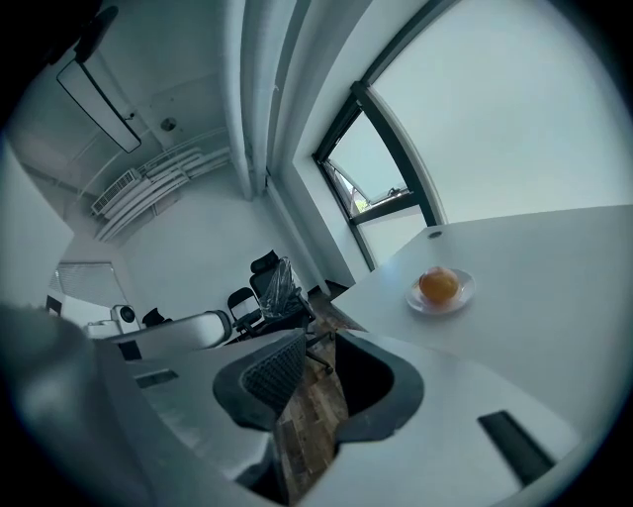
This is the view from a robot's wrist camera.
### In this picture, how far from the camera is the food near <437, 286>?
237 millimetres.

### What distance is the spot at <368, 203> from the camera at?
1726 millimetres.

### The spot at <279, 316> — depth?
1400 millimetres.

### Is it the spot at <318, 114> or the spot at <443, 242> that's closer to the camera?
The spot at <443, 242>.

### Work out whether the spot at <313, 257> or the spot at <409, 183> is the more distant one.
The spot at <313, 257>.

